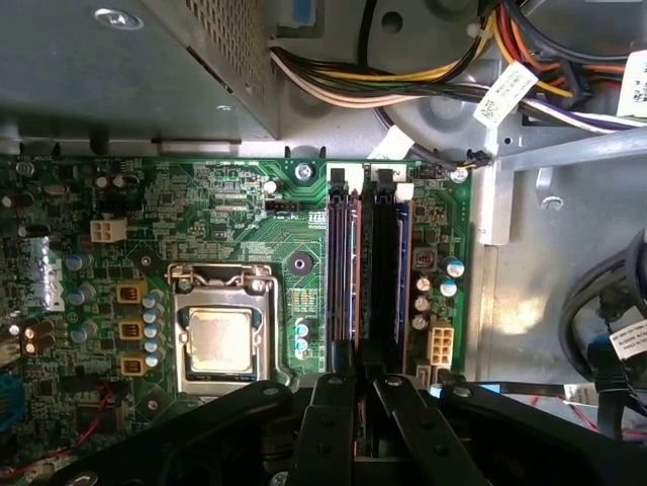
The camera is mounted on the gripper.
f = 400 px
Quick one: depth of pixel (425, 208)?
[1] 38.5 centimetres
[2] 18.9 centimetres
2
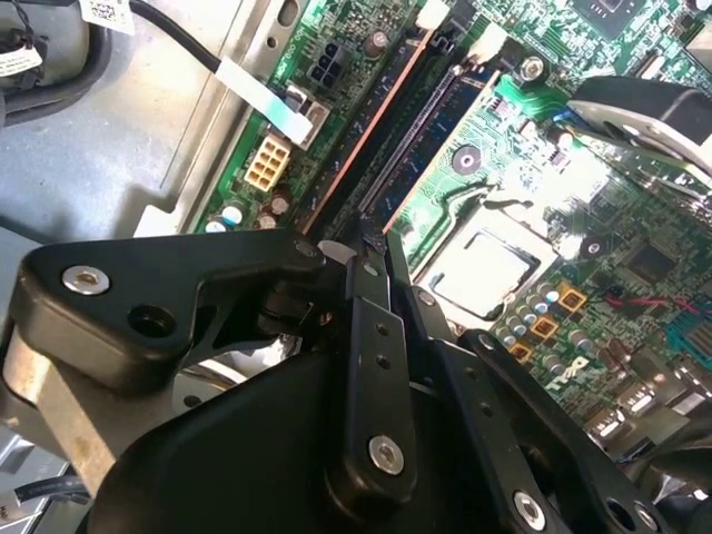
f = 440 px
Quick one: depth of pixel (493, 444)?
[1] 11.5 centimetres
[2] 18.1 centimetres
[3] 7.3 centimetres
3
